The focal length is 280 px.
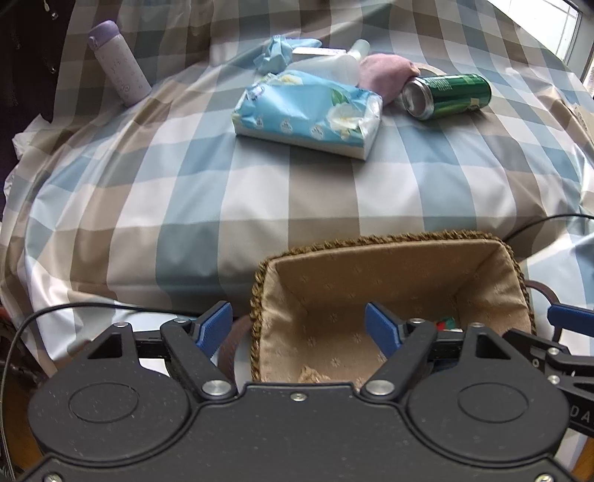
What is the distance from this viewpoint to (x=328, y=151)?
265mm

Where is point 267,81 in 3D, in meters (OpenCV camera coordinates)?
(-0.035, -0.179, 0.271)

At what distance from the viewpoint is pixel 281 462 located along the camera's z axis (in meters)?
0.04

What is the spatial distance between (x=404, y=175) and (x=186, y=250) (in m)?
0.22

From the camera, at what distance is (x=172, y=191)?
266 mm

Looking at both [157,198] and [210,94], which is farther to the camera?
[210,94]

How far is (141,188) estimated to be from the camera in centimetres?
27.3

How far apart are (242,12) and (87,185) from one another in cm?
44.2

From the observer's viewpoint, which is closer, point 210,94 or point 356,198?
point 356,198

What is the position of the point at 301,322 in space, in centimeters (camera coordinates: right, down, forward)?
(0.2, 7.8, 26.2)

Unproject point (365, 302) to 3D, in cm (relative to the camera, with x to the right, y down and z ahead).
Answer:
(6.9, 6.2, 27.5)

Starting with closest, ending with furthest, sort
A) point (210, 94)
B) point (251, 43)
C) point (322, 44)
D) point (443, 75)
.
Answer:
1. point (443, 75)
2. point (210, 94)
3. point (322, 44)
4. point (251, 43)

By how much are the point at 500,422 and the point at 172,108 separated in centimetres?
45.9

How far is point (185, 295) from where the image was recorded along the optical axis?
238mm

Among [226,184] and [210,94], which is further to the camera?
[210,94]

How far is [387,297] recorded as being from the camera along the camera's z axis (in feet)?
0.88

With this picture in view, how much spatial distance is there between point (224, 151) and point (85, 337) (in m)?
0.24

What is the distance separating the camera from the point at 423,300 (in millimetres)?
273

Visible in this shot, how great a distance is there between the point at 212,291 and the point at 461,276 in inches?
9.52

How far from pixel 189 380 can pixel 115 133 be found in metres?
0.44

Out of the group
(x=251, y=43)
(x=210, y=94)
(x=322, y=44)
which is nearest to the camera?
(x=210, y=94)

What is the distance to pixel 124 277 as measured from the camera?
9.14 inches

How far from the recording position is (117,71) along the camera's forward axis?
1.137 feet
